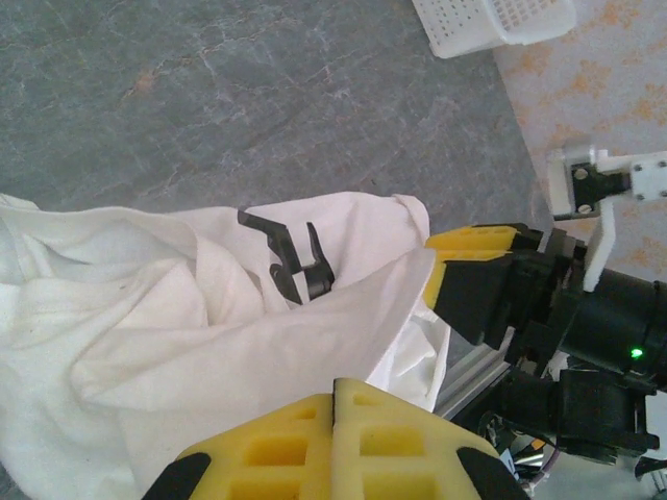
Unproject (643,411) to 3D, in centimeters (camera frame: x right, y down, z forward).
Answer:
(30.5, 15.6, 39.3)

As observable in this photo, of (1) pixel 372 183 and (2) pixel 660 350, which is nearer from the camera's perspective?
(2) pixel 660 350

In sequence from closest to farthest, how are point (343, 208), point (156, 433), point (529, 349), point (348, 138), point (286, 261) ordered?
point (156, 433), point (529, 349), point (286, 261), point (343, 208), point (348, 138)

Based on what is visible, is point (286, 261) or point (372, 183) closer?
point (286, 261)

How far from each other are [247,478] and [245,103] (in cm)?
36.5

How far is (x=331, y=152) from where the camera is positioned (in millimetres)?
423

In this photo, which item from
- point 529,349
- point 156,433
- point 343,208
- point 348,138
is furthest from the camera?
point 348,138

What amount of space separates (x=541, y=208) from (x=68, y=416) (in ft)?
2.166

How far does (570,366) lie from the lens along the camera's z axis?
0.450m

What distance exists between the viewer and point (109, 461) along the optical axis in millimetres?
233

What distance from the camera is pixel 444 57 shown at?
557 mm

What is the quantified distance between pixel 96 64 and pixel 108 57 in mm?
12

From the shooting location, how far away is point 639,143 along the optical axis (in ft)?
1.930

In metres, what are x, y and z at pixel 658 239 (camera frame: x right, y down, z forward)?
(0.490, -0.018, 0.603)

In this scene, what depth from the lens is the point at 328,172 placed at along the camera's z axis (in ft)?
1.366

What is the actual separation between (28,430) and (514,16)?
30.59 inches

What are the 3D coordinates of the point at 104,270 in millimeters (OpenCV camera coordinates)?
(-150, 13, 273)

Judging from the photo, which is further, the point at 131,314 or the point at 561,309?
the point at 131,314

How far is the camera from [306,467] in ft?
0.200

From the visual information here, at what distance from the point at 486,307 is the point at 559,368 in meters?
0.303

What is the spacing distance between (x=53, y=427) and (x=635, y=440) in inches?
18.63

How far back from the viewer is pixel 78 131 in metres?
0.292

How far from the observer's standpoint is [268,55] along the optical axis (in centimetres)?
40.1
